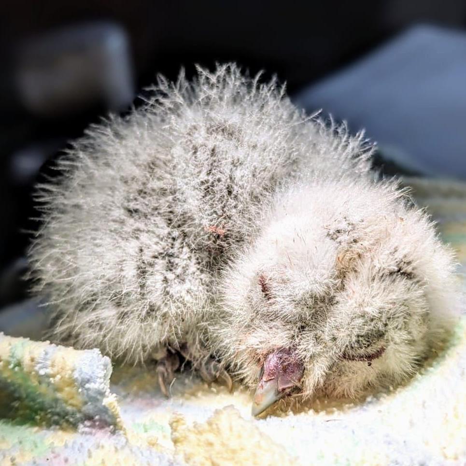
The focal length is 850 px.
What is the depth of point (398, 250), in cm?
19.4
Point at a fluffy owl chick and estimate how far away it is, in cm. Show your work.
Position in the image: (241, 247)
Edges: (41, 189), (455, 308)
Size in the image = √((455 − 41)² + (308 − 189)²) = 431 px
Real size ≈ 11.0 cm
Distance from the camera = focal length × real size / size in the image = 850 × 11.0 / 431 = 21.7 cm
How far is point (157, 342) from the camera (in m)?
0.222
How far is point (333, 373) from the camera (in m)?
0.197
